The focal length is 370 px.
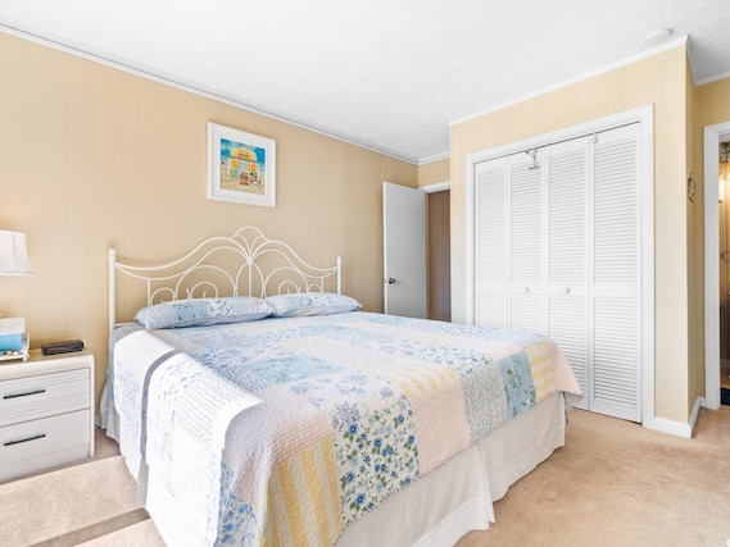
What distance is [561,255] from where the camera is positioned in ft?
10.1

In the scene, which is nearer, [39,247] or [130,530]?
[130,530]

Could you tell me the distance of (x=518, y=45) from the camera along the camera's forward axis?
8.28 ft

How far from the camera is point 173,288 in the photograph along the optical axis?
9.23 feet

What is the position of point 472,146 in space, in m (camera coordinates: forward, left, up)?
(3.65, -1.04, 1.24)

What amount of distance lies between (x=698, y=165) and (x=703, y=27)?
102 cm

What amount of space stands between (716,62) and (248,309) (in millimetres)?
3800

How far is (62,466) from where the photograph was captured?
1.94m

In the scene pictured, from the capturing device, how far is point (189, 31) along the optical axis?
7.39ft

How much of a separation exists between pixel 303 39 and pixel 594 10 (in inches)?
68.2

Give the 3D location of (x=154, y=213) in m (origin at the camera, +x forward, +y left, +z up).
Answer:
(2.71, 1.59, 0.45)

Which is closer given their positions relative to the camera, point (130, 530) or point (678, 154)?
point (130, 530)

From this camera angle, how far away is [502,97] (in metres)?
3.30

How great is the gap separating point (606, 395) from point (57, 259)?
13.0 feet

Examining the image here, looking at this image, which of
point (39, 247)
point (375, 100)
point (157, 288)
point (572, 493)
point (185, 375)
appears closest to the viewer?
point (185, 375)

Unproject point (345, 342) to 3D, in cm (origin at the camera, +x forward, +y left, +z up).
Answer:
(198, 11, -37)

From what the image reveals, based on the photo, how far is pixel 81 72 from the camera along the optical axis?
240cm

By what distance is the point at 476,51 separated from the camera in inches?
102

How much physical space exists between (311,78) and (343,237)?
1665mm

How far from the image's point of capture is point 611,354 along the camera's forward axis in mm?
2820

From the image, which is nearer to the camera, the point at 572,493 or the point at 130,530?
the point at 130,530

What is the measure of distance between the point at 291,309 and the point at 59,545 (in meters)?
1.85

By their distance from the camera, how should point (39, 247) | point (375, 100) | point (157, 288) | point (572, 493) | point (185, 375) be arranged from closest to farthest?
point (185, 375) → point (572, 493) → point (39, 247) → point (157, 288) → point (375, 100)
